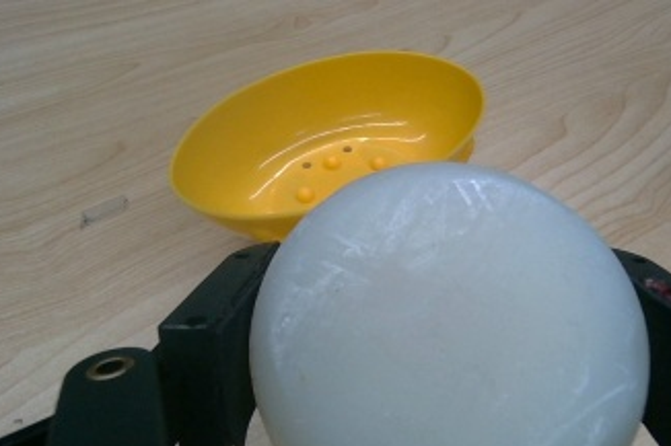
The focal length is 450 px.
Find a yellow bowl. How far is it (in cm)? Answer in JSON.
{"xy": [357, 114], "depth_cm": 20.5}
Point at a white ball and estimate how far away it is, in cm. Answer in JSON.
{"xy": [451, 354], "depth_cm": 6.5}
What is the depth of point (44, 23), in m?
0.279
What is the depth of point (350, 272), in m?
0.071
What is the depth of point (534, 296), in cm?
6.8
